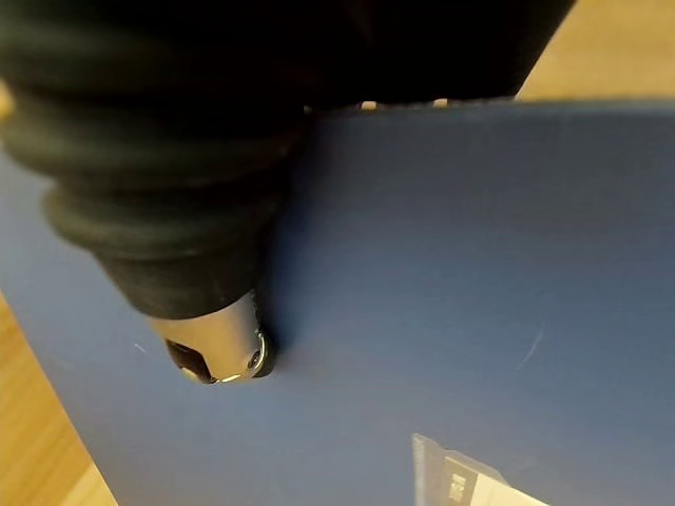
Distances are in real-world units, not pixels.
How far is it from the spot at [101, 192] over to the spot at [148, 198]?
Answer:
A straight line from the spot at [101, 192] to the spot at [148, 198] would be 0.9 centimeters long.
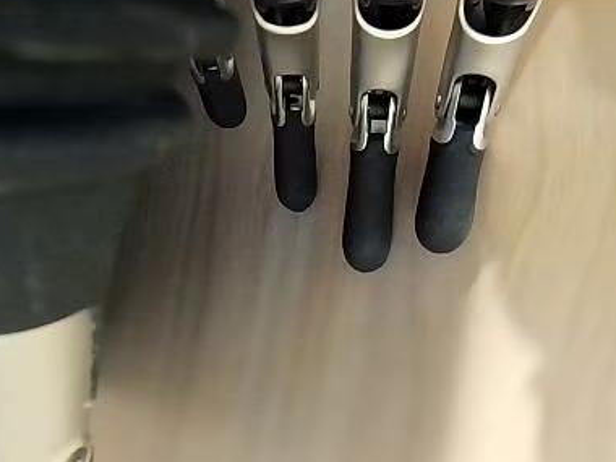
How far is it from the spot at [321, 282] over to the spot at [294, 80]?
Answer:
A straight line from the spot at [321, 282] to the spot at [294, 80] would be 6.4 centimeters long.
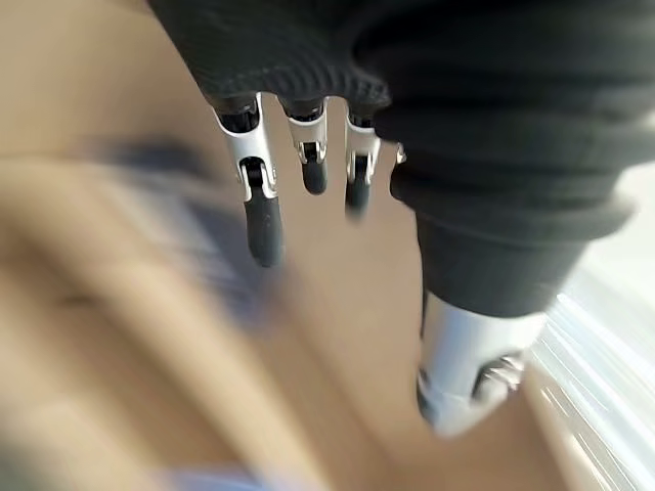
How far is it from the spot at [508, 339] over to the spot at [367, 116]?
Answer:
A straight line from the spot at [508, 339] to the spot at [367, 116] would be 8.8 centimeters long.
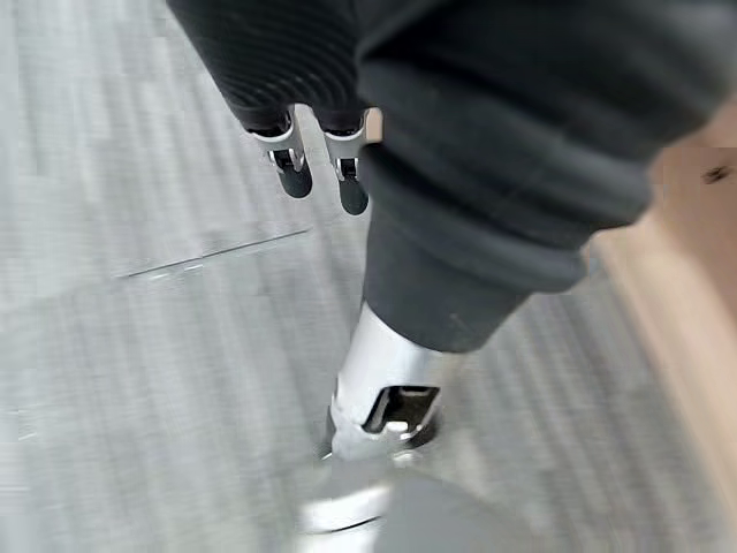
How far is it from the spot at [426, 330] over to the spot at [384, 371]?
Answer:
A straight line from the spot at [426, 330] to the spot at [384, 371] would be 2.3 centimeters long.
